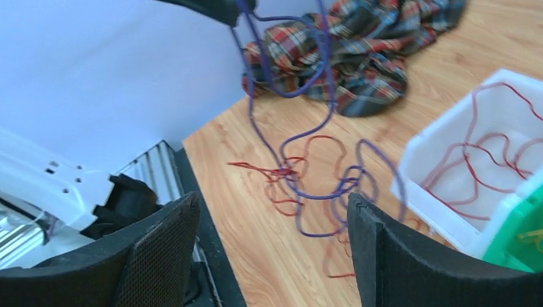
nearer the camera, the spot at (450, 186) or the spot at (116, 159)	The spot at (450, 186).
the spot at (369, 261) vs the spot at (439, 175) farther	The spot at (439, 175).
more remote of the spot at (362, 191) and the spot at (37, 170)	The spot at (362, 191).
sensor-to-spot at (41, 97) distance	25 in.
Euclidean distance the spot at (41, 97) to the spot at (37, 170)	13 in.
